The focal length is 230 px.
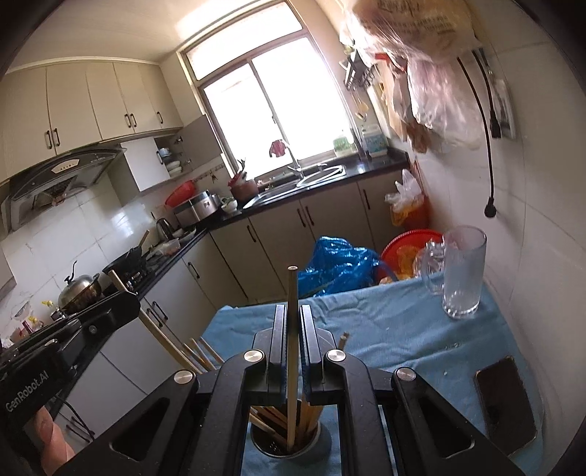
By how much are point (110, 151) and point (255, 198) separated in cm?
115.0

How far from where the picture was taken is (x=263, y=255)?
1.61 m

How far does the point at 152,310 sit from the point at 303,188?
1.13 metres

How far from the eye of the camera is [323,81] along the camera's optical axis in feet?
4.67

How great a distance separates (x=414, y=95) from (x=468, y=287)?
432mm

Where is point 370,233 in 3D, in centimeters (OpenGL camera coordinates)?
(51.2, 12.3, -135.2)

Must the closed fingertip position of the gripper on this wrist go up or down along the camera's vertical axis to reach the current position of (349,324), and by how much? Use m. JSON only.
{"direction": "down", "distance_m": 0.109}

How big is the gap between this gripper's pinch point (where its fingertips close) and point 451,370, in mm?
310

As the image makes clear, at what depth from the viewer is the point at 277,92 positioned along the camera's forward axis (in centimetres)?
154.4

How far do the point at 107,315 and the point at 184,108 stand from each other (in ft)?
7.33

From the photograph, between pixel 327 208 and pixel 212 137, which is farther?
pixel 212 137

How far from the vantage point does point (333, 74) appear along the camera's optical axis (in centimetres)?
130.4

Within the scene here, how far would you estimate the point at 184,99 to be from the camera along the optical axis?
5.163 feet

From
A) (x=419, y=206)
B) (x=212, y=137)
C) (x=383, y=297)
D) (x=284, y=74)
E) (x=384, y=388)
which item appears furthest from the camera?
(x=212, y=137)

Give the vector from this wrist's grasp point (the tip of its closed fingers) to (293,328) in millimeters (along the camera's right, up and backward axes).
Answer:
(1, -2, 19)

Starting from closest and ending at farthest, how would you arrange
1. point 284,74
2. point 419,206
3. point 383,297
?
1. point 383,297
2. point 419,206
3. point 284,74

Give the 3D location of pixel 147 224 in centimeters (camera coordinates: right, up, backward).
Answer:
(-120.0, 24.1, -163.0)

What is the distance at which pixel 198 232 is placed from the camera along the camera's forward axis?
1.52m

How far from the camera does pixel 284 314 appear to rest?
10.9 centimetres

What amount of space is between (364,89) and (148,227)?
200.1 cm

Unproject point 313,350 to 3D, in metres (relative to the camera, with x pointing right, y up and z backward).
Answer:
(0.010, -0.039, -0.084)

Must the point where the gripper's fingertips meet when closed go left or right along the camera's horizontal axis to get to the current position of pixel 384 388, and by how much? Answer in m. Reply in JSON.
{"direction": "right", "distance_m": 0.032}

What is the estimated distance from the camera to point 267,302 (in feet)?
6.10

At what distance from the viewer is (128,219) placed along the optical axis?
1.45 metres

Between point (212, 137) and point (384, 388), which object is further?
point (212, 137)

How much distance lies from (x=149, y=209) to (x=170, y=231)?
30.9 centimetres

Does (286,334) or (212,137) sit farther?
(212,137)
